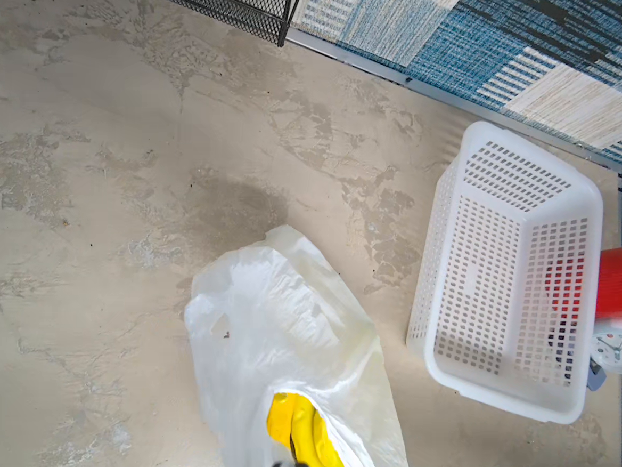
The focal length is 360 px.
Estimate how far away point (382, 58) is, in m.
0.605
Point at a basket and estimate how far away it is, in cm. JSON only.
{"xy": [505, 293], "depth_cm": 60.6}
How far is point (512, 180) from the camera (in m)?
0.569
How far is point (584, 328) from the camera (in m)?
0.513
